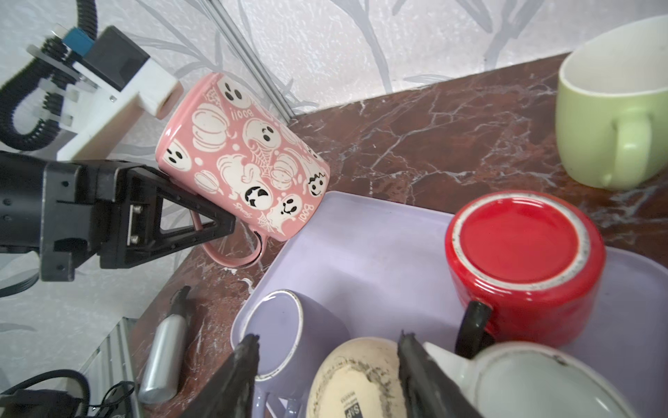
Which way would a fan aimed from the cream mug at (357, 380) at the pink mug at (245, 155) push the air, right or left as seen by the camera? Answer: left
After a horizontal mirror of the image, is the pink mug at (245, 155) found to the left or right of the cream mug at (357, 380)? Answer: right
